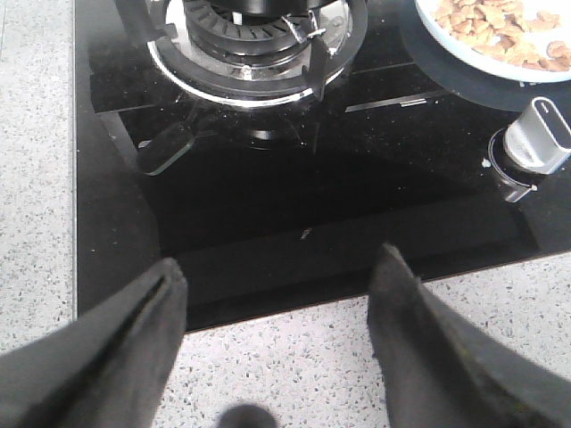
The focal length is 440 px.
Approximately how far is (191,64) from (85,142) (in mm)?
97

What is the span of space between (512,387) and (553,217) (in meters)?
0.280

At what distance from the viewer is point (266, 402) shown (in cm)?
24.6

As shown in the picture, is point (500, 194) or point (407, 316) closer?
point (407, 316)

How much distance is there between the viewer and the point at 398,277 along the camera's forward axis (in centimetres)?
10.3

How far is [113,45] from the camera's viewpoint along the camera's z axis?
365mm

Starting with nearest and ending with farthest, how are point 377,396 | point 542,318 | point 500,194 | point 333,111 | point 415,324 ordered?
point 415,324 < point 377,396 < point 542,318 < point 500,194 < point 333,111

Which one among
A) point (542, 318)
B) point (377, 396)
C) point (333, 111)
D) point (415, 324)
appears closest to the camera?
point (415, 324)

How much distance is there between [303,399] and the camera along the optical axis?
0.248 m

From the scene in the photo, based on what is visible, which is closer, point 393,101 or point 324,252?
point 324,252

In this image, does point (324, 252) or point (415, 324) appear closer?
point (415, 324)

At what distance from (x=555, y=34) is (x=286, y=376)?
351 millimetres

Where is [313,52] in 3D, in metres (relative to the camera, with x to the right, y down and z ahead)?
(0.019, -0.096, 0.298)

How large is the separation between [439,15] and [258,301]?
272 mm

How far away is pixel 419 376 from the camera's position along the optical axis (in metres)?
0.088

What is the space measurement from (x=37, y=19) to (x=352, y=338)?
366mm

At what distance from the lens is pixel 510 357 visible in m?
0.073

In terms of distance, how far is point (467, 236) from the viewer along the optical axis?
293 mm

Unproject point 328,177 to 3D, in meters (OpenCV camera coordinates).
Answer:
(0.030, -0.012, 0.310)

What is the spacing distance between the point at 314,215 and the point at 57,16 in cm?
28.8

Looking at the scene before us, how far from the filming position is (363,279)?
0.909ft

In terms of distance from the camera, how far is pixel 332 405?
247 mm

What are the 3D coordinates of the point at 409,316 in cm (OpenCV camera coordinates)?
(2.7, 2.6, 9.5)
